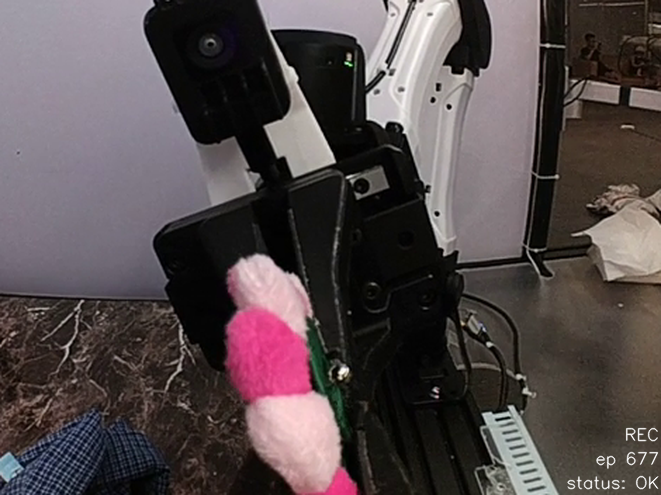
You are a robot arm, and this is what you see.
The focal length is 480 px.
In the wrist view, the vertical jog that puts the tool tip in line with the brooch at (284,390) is 0.032 meters up.
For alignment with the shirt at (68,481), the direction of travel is left.
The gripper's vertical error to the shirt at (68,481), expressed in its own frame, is 0.213 meters down.
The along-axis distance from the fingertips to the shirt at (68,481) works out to 0.096 meters.
